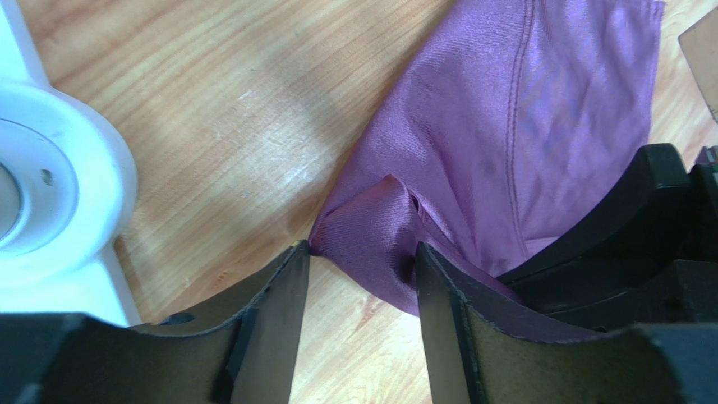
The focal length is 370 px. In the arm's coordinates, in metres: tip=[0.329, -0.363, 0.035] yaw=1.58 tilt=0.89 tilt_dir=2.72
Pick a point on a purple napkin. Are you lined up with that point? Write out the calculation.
Purple napkin: at (505, 135)
Where the gripper would land, going straight down: (362, 251)
Error right in the picture ≈ 0.098 m
Error up in the picture ≈ 0.054 m
Picture right, in the arm's axes = (cos(yaw), sin(yaw)) = (cos(1.58), sin(1.58)) = (-0.009, 1.000)
Picture up, in the arm's axes = (-sin(yaw), cos(yaw)) = (-1.000, -0.009)
Move = error right · picture right + error up · picture up = 0.098 · (-0.009, 1.000) + 0.054 · (-1.000, -0.009) = (-0.055, 0.098) m
Target = tip + move = (0.329, -0.363) + (-0.055, 0.098) = (0.274, -0.265) m
Length of the move = √((-0.055)² + 0.098²) = 0.112 m
Lined up (within 0.02 m)? 0.112 ≥ 0.02, so no
